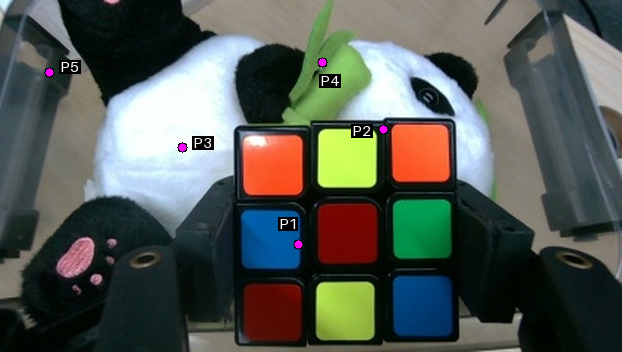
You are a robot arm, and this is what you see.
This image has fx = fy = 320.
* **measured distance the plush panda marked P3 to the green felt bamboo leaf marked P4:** 6.5 cm.
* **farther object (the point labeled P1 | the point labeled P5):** The point labeled P5.
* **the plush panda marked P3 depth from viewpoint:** 12.7 cm.
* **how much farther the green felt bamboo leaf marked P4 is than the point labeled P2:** 4.5 cm.
